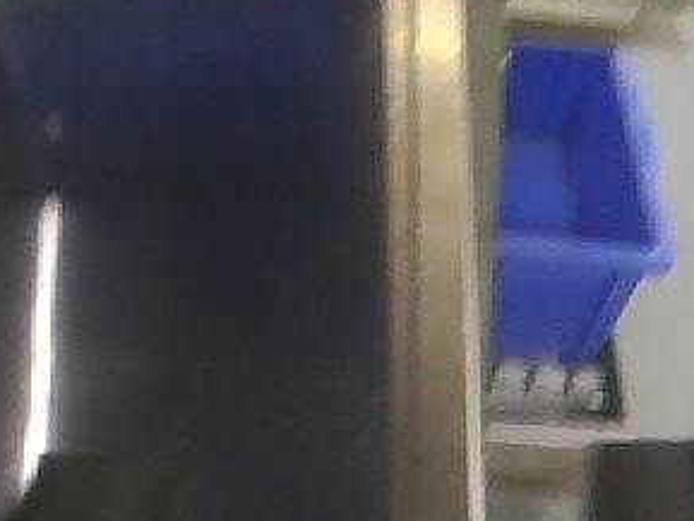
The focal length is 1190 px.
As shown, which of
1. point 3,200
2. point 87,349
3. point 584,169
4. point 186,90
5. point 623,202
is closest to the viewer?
point 87,349

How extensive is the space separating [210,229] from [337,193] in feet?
0.178

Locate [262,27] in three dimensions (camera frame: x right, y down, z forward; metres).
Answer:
(-0.040, -0.112, 0.561)

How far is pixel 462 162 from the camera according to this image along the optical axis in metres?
0.495

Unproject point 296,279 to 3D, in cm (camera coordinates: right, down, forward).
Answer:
(-1.9, 0.7, 45.1)

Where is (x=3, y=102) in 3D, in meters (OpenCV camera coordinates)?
(-0.152, -0.071, 0.527)

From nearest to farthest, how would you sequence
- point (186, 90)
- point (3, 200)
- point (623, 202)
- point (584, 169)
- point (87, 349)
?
point (87, 349), point (3, 200), point (186, 90), point (623, 202), point (584, 169)

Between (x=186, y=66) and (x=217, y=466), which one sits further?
(x=186, y=66)

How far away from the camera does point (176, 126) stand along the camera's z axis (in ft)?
1.682

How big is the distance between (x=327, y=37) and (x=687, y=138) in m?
1.209

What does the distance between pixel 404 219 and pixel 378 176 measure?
2.7 centimetres

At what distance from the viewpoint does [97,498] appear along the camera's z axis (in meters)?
0.101

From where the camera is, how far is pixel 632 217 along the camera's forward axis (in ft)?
3.704

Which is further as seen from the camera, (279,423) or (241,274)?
(241,274)

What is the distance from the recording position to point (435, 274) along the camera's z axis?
45.2cm

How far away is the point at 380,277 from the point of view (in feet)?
1.479

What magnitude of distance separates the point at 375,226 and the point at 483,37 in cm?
17.3

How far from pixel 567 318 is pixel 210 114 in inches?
26.32

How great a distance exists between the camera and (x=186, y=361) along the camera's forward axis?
425mm

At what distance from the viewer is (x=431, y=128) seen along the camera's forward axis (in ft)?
1.675

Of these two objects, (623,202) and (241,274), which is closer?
(241,274)

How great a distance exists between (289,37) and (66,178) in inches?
5.14

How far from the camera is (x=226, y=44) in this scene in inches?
21.78
